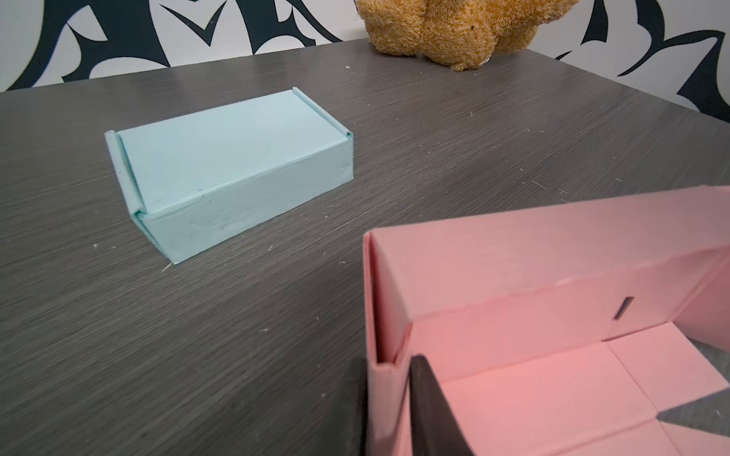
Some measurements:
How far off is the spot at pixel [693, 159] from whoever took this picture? around 29.3 centimeters
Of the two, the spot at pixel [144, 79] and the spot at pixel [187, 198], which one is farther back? the spot at pixel [144, 79]
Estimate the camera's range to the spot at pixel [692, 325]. around 16.5 centimeters
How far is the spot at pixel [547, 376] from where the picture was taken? around 14.9 centimeters
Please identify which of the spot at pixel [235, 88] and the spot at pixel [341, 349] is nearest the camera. the spot at pixel [341, 349]
